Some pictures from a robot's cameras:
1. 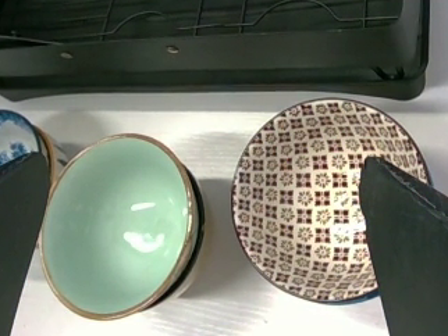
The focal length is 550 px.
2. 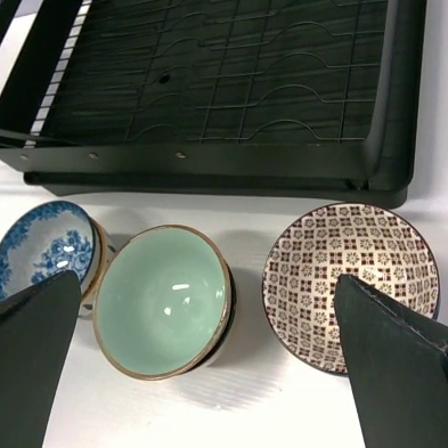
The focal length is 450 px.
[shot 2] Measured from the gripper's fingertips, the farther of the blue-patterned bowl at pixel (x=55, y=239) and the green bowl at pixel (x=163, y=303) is the blue-patterned bowl.
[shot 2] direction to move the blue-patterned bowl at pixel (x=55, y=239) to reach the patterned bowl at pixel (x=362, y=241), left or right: right
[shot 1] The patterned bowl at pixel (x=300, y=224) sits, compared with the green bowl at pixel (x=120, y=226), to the right in the photo.
